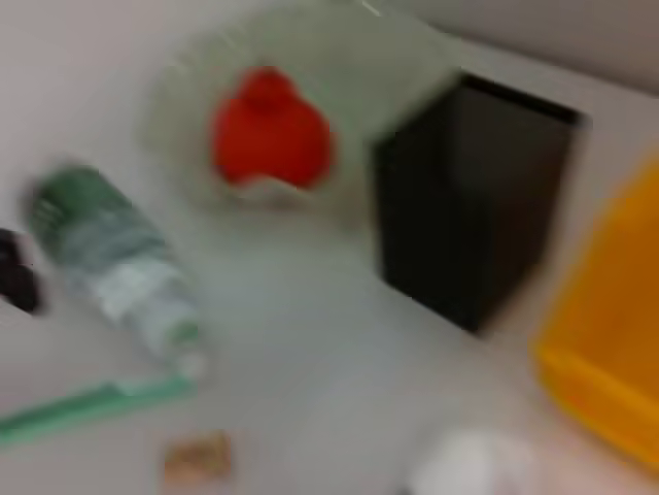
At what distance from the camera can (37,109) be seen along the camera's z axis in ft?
1.804

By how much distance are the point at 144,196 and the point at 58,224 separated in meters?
0.098

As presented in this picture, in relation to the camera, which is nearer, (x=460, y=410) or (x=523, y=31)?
(x=460, y=410)

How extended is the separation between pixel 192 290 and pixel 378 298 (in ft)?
0.382

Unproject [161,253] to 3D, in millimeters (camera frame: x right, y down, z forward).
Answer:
(-104, 2, 371)

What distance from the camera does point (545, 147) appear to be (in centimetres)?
28.4

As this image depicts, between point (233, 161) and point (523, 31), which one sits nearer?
point (233, 161)

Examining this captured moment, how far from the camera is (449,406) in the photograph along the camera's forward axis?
12.62 inches

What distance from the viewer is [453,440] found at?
0.304 m

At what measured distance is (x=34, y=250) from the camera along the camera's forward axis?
434 millimetres

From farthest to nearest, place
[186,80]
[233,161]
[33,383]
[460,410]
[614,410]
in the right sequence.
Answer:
[186,80] > [233,161] > [33,383] > [460,410] > [614,410]

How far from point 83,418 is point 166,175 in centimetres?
19.4

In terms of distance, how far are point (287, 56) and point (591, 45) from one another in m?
0.235

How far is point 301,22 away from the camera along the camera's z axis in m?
0.505

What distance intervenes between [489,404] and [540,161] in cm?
12.6

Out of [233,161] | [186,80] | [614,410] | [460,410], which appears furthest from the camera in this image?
[186,80]

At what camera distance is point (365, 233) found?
0.404m

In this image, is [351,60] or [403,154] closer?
[403,154]

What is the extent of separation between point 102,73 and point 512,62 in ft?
1.187

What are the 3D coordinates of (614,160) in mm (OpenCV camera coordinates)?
(184, -59, 417)

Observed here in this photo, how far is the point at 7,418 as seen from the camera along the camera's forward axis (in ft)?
1.148

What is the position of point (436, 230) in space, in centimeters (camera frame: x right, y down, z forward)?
(4.8, -0.9, 29.7)

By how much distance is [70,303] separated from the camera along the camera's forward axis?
1.305 feet
